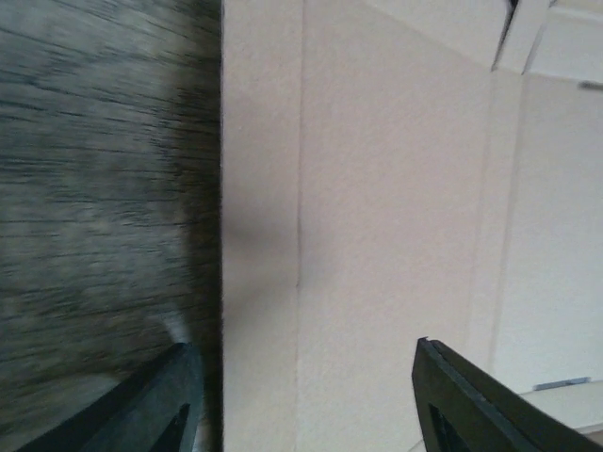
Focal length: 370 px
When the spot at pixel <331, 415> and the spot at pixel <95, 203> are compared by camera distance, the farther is the spot at pixel <331, 415>.
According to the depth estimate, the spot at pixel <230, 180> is twelve centimetres from the camera.
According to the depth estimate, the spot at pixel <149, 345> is nine centimetres from the camera.
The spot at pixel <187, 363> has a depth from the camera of nine centimetres.
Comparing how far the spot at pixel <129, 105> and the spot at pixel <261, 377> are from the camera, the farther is the spot at pixel <261, 377>.
